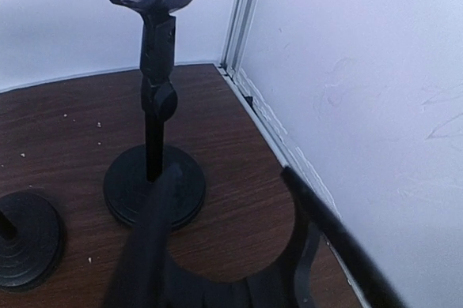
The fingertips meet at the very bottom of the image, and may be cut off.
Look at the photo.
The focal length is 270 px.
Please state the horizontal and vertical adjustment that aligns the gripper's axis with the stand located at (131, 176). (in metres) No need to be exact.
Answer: You'd move 0.09 metres left and 0.04 metres down.
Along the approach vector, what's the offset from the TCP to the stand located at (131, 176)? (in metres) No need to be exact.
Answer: 0.19 metres along the approach axis.
